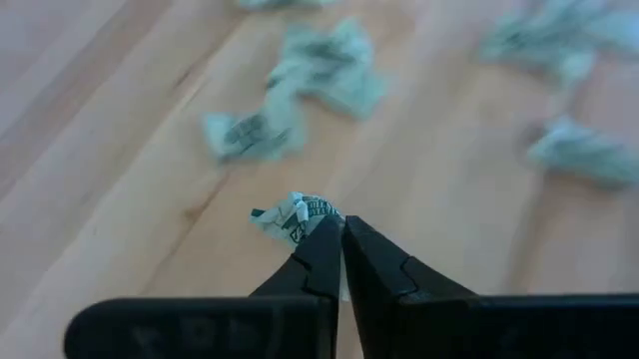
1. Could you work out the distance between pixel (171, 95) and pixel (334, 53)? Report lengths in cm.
8.8 cm
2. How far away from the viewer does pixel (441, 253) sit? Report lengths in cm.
14.3 cm
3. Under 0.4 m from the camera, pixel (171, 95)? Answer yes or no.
Yes
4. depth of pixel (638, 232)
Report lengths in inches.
5.7 in
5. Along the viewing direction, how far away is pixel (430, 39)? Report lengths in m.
0.181 m
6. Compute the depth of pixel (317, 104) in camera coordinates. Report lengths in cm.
16.7 cm
